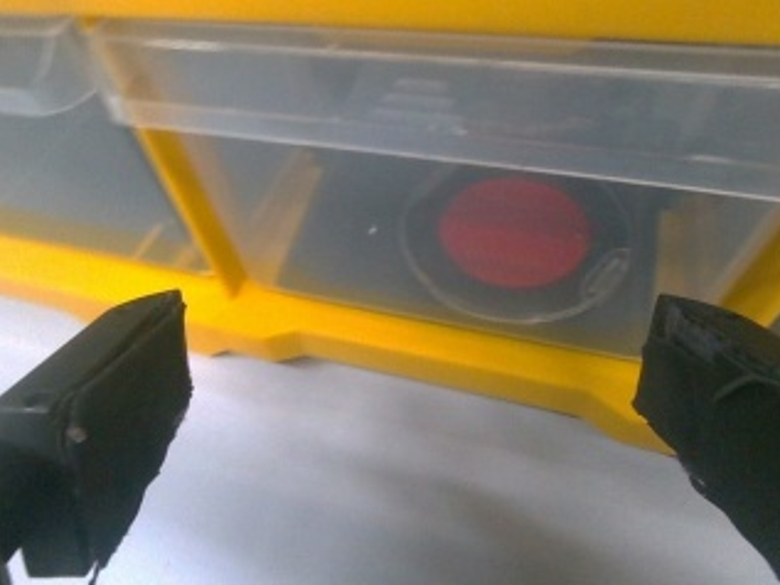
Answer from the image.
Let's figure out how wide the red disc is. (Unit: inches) 1.1 inches
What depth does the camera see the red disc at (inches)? 4.0 inches
